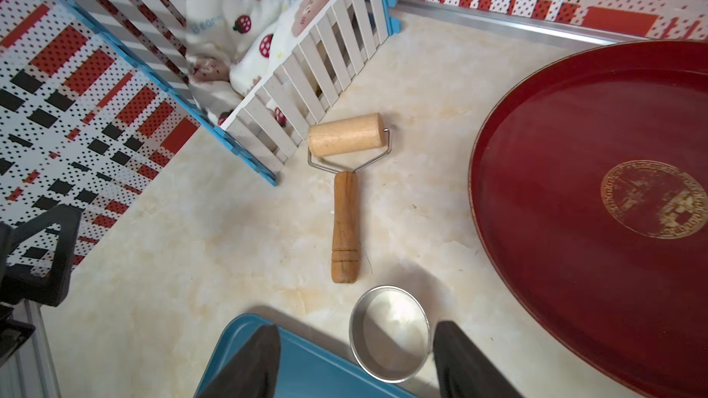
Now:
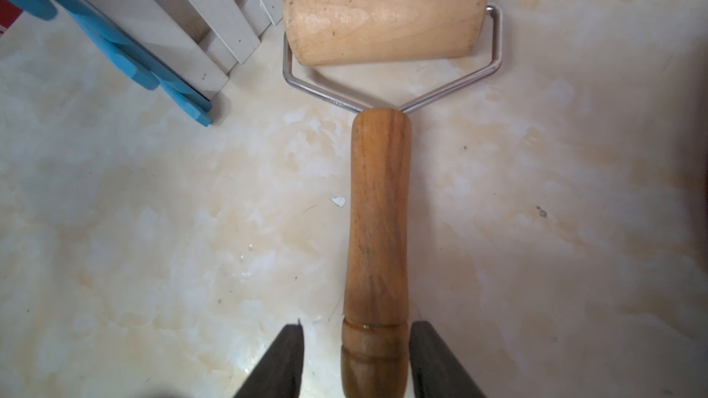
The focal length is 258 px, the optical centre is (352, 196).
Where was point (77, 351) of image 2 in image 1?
[216, 292]
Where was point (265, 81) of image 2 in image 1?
[299, 165]
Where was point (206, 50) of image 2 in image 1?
[275, 154]
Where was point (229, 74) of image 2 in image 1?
[284, 163]
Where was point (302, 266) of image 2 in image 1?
[316, 241]
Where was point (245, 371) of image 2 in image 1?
[292, 288]
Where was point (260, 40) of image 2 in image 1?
[297, 147]
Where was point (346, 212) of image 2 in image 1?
[334, 215]
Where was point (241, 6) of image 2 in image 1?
[290, 135]
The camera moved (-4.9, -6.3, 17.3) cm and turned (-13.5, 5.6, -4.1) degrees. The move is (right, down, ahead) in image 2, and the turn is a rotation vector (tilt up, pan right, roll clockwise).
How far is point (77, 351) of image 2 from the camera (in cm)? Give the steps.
Same point in image 1: (216, 292)
Lens distortion: small, but non-square pixels can throw off triangulation
Depth ≈ 15.2 cm
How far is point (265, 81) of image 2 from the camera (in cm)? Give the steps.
Same point in image 1: (299, 165)
Lens distortion: small, but non-square pixels can throw off triangulation
Depth ≈ 16.6 cm
